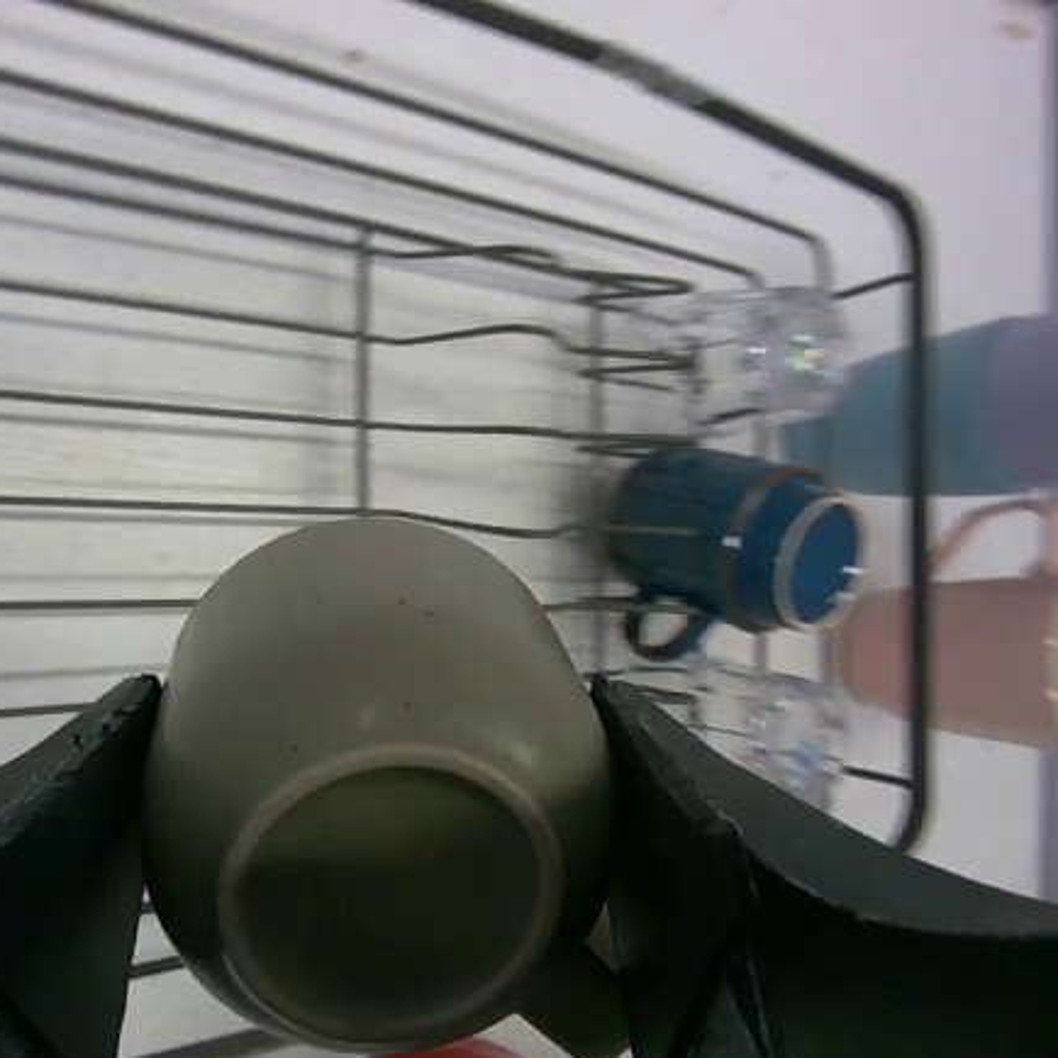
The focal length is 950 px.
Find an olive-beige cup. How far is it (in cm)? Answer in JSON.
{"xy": [366, 842], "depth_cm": 11.3}
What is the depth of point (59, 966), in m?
0.10
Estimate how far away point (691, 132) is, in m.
0.45
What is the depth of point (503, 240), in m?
0.39
